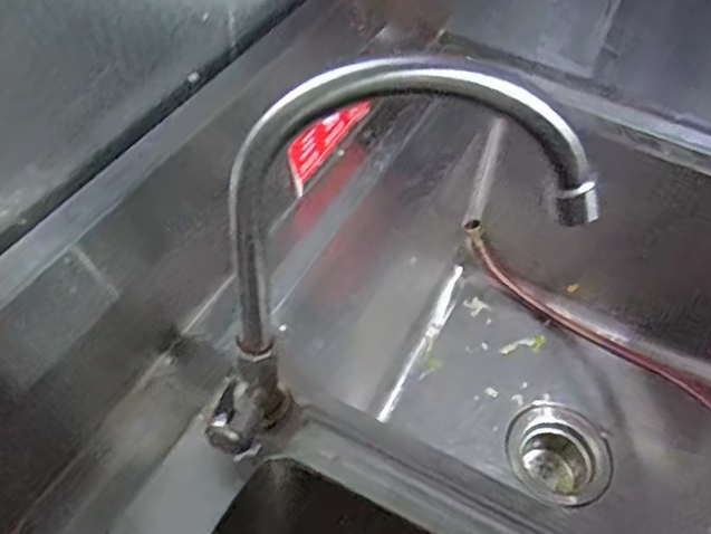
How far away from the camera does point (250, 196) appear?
1.017 ft

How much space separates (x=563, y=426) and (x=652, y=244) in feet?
0.724

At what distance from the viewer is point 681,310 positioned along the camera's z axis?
772 millimetres

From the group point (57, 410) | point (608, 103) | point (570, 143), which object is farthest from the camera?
point (608, 103)

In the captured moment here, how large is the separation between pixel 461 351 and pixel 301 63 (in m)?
0.362

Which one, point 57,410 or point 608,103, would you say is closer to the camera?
point 57,410

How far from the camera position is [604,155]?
701 mm

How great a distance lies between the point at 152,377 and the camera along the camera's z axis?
44.8 centimetres

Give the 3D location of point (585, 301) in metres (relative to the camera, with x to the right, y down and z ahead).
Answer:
(0.274, 0.041, 0.816)

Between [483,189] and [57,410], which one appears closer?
[57,410]

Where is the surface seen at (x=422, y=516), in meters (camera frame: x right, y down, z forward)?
(0.040, 0.148, 0.406)

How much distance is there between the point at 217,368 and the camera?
0.456 meters

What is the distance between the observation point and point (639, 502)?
0.703 metres

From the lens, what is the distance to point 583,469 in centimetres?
75.3

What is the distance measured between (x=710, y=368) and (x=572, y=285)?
0.577 feet

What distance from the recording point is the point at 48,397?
417 millimetres

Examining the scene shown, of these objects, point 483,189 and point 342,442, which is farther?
point 483,189

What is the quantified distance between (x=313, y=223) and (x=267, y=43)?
0.630 feet

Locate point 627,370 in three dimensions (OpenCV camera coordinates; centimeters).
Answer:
(30.4, 11.5, 76.5)

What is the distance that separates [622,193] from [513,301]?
0.188 metres

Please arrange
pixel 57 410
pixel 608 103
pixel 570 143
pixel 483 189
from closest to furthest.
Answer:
pixel 570 143 < pixel 57 410 < pixel 608 103 < pixel 483 189

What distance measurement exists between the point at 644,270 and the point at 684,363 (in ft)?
0.398

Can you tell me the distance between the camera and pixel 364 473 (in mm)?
419
